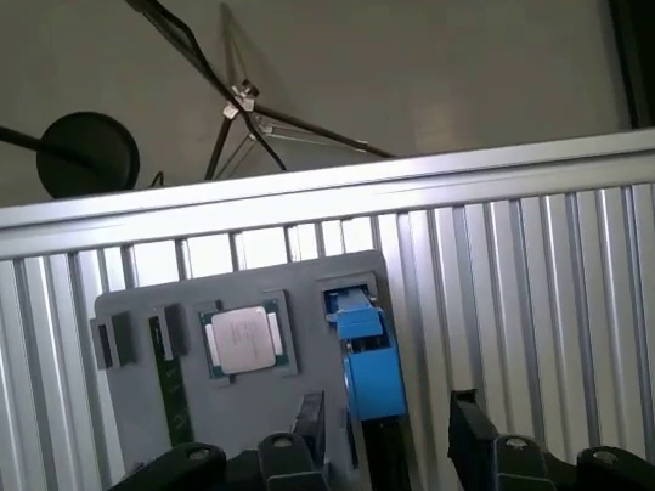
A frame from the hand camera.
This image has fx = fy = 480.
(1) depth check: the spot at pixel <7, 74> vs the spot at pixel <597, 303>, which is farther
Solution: The spot at pixel <7, 74>.
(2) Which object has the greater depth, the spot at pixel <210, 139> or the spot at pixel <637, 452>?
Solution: The spot at pixel <210, 139>.
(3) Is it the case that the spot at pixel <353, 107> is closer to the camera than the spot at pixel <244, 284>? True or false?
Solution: False.
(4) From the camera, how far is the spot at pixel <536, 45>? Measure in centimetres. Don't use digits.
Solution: One hundred fourteen centimetres.
